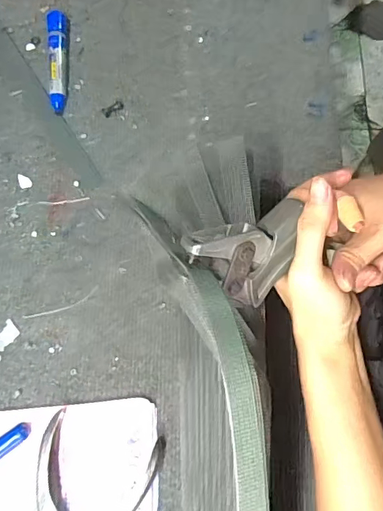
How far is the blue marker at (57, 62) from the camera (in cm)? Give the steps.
Edges: (57, 10), (57, 114)
Real size across the line of sight ≈ 11.4 cm
Apparent size = 114 − 10 = 104 px
Focal length ≈ 450 px
Distance = focal length × real size ÷ apparent size = 450 × 11.4 ÷ 104 = 49.3 cm
